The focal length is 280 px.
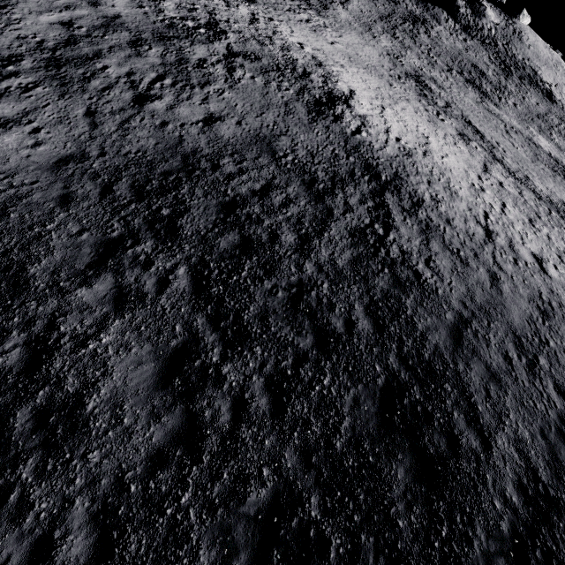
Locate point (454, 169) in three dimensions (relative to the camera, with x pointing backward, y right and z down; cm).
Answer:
(-1914, 1163, -763)

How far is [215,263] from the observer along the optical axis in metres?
9.13

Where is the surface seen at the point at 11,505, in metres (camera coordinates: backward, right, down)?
(-5.27, -5.06, 4.16)

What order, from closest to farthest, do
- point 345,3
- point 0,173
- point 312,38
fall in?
point 0,173 < point 312,38 < point 345,3

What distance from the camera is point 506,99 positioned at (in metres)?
44.1

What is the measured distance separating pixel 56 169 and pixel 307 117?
41.2ft

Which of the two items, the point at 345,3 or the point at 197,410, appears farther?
the point at 345,3

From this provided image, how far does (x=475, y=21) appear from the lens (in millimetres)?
57594

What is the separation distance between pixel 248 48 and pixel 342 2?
38.2 m

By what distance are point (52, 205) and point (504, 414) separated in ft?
50.0

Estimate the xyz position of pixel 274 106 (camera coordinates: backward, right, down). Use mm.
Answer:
(-15672, -465, -9770)

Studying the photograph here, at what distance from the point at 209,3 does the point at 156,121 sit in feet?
59.4

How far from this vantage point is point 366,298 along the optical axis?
32.1 feet

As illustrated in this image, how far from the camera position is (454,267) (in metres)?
12.1

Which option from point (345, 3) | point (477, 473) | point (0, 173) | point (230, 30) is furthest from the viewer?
point (345, 3)

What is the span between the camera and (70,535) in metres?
5.22

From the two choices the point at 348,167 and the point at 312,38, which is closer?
the point at 348,167

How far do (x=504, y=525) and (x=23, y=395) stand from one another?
454 inches

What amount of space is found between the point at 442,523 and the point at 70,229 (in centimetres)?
1254

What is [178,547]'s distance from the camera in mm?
5430

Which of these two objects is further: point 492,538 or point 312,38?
point 312,38

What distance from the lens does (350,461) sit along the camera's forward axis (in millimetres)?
6875

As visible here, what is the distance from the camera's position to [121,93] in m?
12.4
